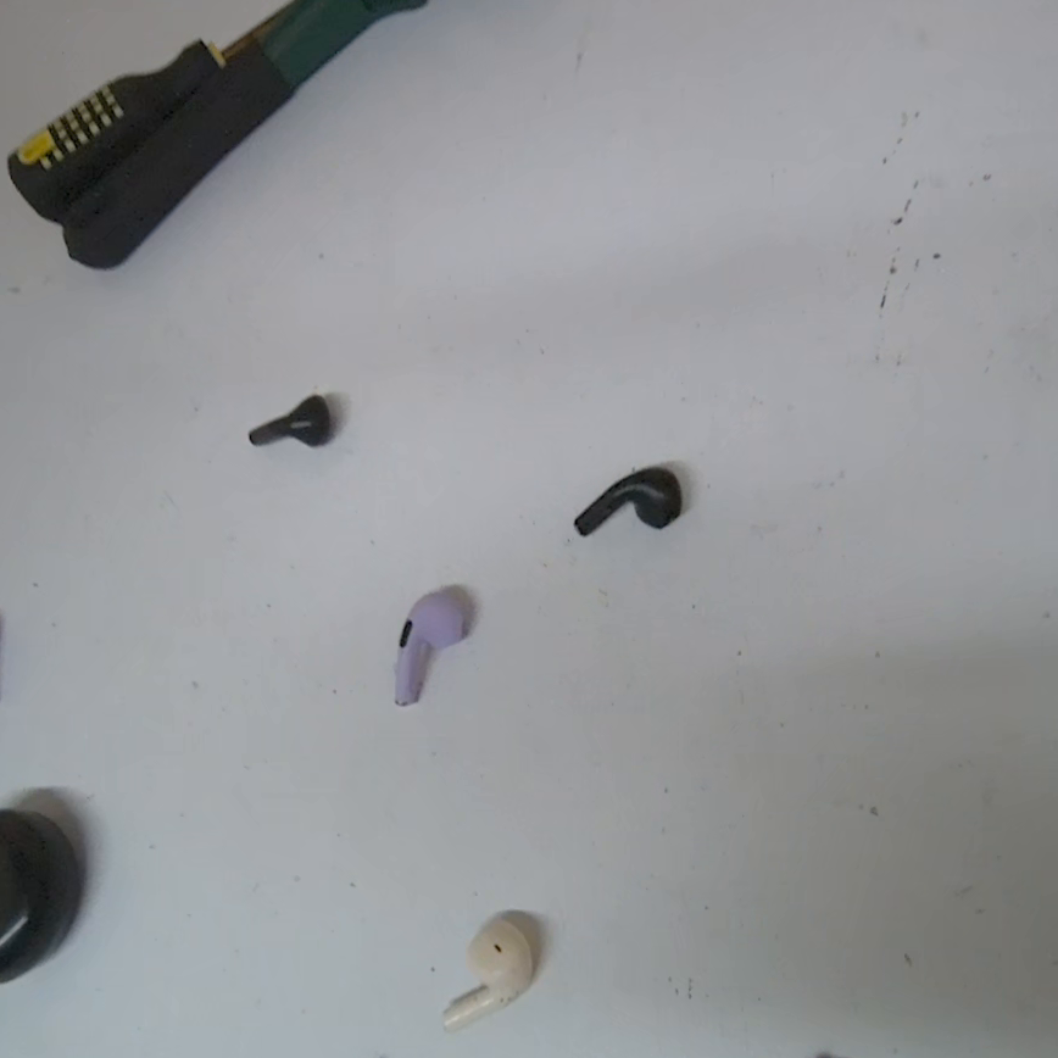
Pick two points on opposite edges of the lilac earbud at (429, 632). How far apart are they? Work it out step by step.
Physical size ≈ 3.0 cm
Edge pixels: (396, 678), (460, 592)
Size in the image = √((460 - 396)² + (678 - 592)²) = 107 px
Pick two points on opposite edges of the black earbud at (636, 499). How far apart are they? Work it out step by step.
Physical size ≈ 2.6 cm
Edge pixels: (591, 504), (681, 495)
Size in the image = √((681 - 591)² + (504 - 495)²) = 90 px
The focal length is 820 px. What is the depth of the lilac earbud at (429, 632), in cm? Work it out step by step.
Depth = focal length × physical size / size in the image = 820 × 3.0 / 107 = 23.0 cm
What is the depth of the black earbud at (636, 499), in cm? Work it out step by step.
Depth = focal length × physical size / size in the image = 820 × 2.6 / 90 = 23.7 cm
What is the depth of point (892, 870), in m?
0.20
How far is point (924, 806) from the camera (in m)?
0.21
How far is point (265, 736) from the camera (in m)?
0.26
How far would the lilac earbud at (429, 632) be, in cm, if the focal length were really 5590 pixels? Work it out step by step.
Depth = focal length × physical size / size in the image = 5590 × 3.0 / 107 = 156.7 cm
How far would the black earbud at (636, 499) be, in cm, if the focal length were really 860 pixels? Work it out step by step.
Depth = focal length × physical size / size in the image = 860 × 2.6 / 90 = 24.8 cm
